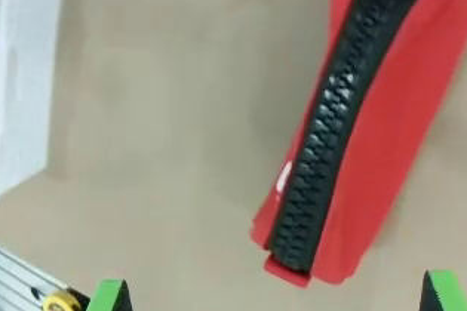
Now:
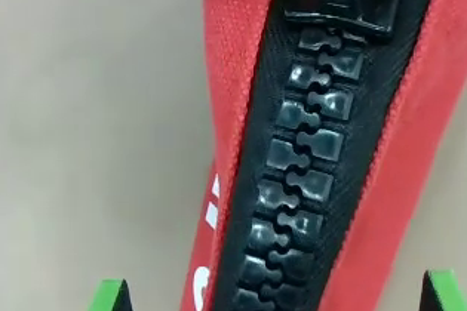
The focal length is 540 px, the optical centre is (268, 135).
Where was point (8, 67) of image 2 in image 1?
[210, 1]
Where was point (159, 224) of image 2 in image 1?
[285, 112]
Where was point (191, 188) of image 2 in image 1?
[310, 92]
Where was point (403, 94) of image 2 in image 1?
[414, 21]
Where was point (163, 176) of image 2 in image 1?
[294, 82]
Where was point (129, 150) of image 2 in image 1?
[277, 62]
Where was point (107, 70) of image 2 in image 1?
[273, 13]
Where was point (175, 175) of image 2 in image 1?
[302, 82]
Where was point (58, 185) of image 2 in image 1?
[226, 79]
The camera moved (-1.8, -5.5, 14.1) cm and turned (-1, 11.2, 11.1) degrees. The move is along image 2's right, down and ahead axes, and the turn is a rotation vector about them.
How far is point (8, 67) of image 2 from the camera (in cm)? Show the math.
Same point in image 1: (210, 1)
Lens distortion: too large to triangulate
Estimated depth: about 21.4 cm
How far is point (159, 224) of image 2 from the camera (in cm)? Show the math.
Same point in image 1: (285, 112)
Lens distortion: small
With the camera's turn undone = (285, 112) rotated by (1, -11.2, -11.1) degrees = (173, 110)
Parallax in y = 110 - 224 = -114 px
Pixels from centre = 110 - 135 = -25 px
Depth = (focal length * move down - pixels from centre * move ahead) / parallax = (540 * (-5.5) - (-25) * 14.1) / (-114) = (-2970 - (-352.5)) / (-114) = -2617.5 / (-114) = 23.0 cm
